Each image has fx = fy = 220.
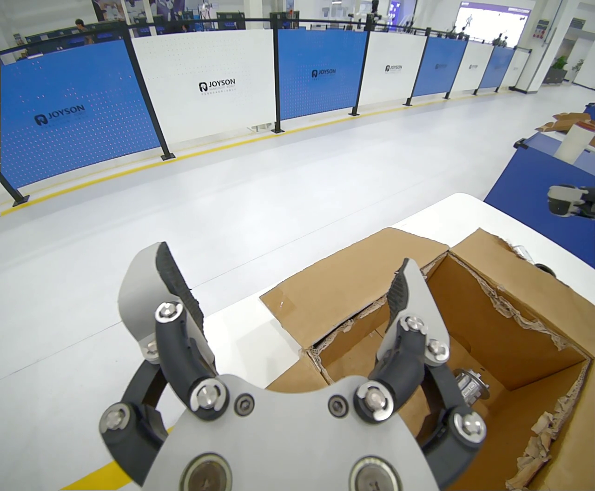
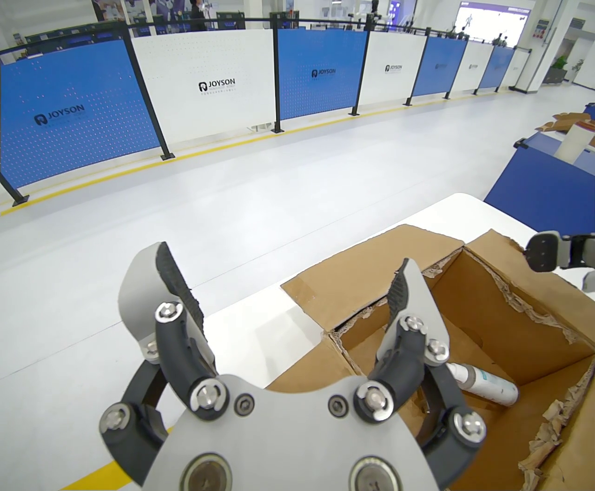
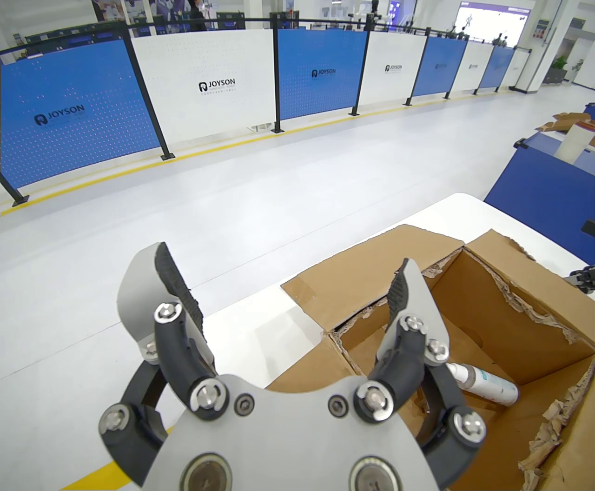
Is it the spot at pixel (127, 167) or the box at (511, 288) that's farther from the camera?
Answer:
The spot at pixel (127, 167)
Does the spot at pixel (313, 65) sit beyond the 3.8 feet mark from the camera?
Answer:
Yes
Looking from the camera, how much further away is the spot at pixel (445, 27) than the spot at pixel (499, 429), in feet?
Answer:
14.9 feet
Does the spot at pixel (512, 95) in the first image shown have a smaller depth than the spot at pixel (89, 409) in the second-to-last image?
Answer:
No
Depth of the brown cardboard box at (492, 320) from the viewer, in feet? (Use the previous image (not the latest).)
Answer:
1.2 feet
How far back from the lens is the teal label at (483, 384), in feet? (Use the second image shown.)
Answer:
1.0 feet
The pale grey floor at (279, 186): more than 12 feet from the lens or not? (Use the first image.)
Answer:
No
